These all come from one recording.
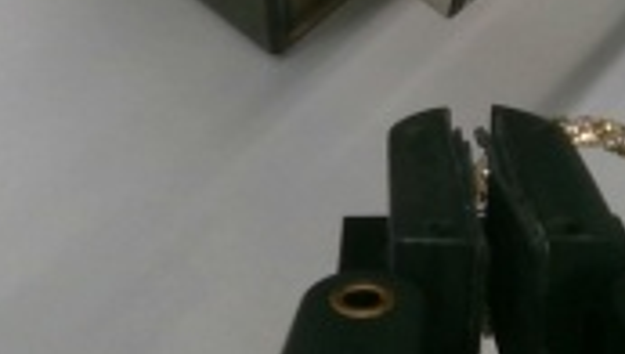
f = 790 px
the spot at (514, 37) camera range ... 251mm
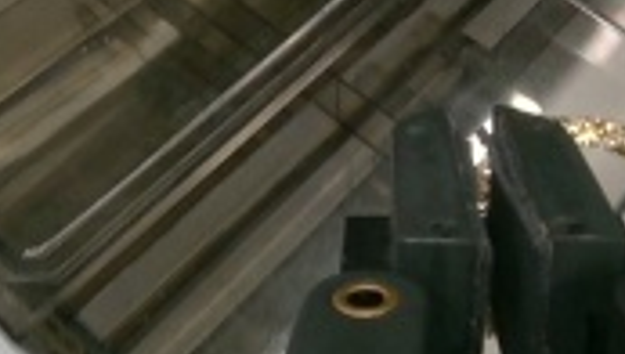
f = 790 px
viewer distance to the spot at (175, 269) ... 164mm
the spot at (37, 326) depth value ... 133mm
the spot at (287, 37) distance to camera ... 171mm
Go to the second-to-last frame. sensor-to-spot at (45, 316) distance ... 211mm
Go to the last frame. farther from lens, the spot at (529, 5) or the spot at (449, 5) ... the spot at (529, 5)
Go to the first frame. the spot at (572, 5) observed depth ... 258mm
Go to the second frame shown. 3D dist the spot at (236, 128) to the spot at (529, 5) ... 131mm
